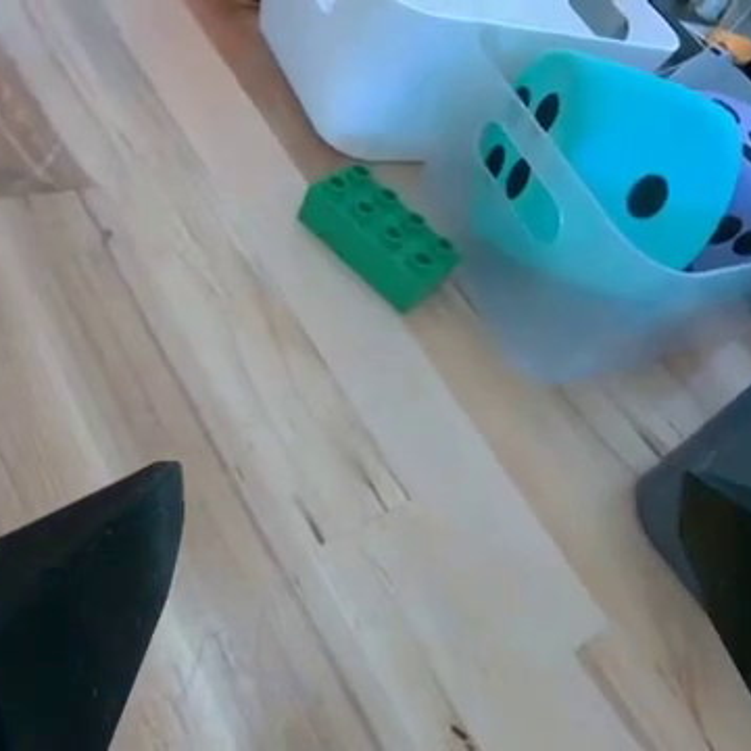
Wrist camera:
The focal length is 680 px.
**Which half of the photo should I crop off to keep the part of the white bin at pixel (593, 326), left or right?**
left

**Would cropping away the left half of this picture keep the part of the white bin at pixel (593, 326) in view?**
yes

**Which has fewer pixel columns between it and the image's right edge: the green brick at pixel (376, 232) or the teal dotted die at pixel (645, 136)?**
the teal dotted die

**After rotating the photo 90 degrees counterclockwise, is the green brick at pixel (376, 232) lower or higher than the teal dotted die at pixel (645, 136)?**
lower

